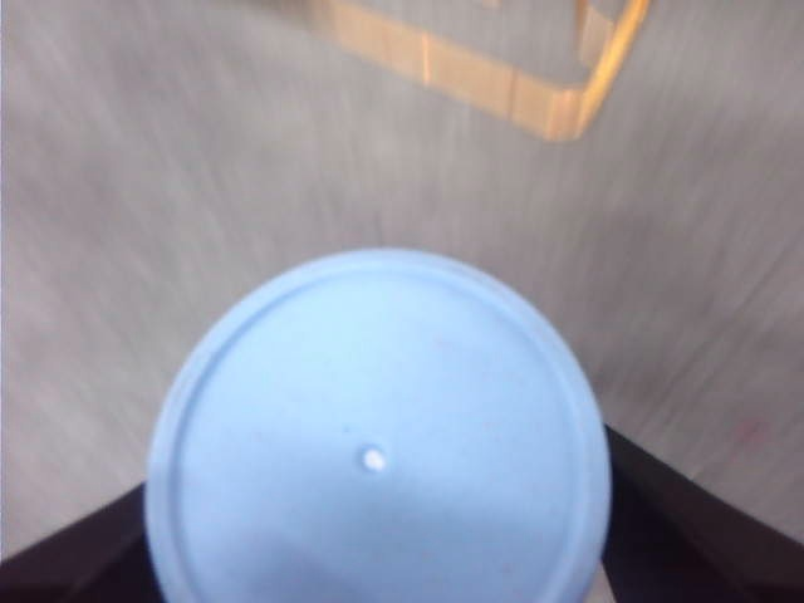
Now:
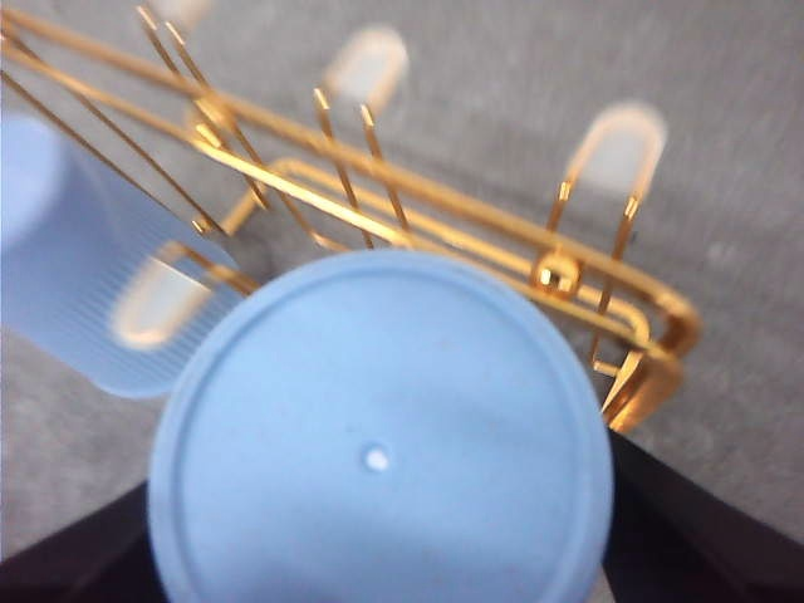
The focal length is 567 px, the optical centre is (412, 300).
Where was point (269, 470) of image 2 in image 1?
moved
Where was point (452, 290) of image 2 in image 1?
moved
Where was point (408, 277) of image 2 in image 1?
moved
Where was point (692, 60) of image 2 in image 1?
out of view
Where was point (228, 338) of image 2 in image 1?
moved
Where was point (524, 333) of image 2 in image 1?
moved
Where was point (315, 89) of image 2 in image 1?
out of view
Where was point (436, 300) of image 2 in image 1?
moved
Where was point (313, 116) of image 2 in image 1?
out of view
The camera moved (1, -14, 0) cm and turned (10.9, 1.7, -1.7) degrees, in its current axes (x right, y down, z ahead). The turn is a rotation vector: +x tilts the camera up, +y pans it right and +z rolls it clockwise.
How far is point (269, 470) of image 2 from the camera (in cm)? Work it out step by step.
Same point in image 1: it moved, so can't triangulate
Depth: about 7.6 cm
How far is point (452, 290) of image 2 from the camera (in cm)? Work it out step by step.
Same point in image 1: it moved, so can't triangulate
Depth: about 8.0 cm
